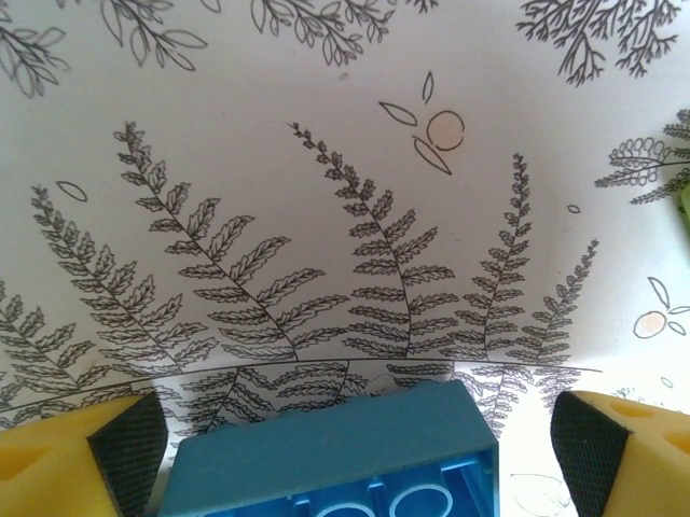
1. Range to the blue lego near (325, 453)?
8.4 centimetres
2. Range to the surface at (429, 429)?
8.6 centimetres
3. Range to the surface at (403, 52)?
7.2 centimetres
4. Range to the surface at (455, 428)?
8.5 centimetres
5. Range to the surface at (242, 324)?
8.8 centimetres
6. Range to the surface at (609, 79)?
7.9 centimetres
